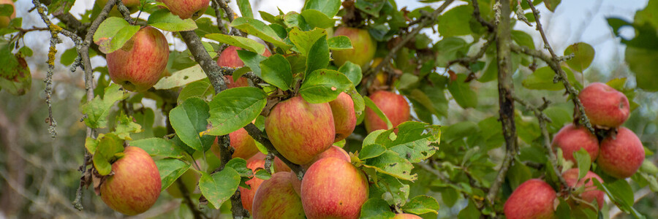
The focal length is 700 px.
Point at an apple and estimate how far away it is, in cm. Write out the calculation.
Location: (300, 129)
Endpoints: (265, 123), (335, 134)
Apparent size = √((335 − 265)² + (134 − 123)²) = 71 px
Real size ≈ 7.2 cm
Distance = focal length × real size ÷ apparent size = 700 × 7.2 ÷ 71 = 71.0 cm
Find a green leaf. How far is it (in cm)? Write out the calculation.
Location: (235, 109)
Endpoints: (203, 133), (264, 91)
Apparent size = √((264 − 203)² + (133 − 91)²) = 74 px
Real size ≈ 7.3 cm
Distance = focal length × real size ÷ apparent size = 700 × 7.3 ÷ 74 = 69.1 cm
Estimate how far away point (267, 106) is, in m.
0.72
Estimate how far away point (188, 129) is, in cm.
74.8
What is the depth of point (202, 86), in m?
0.91
